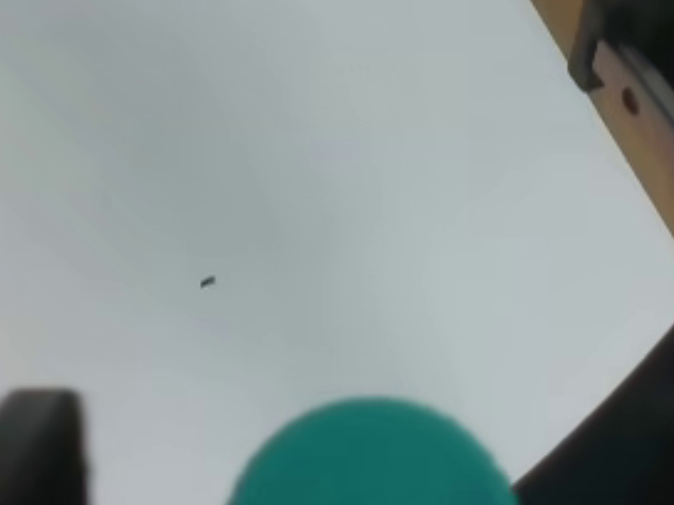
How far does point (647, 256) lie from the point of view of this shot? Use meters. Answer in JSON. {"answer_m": 0.720}
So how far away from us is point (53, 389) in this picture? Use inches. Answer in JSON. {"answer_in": 17.0}
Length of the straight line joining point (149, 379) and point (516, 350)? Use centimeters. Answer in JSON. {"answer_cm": 19.6}
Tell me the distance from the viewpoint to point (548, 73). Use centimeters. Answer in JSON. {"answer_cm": 72.8}
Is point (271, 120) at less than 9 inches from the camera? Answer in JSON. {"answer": false}
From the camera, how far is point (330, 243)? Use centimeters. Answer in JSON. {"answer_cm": 54.9}
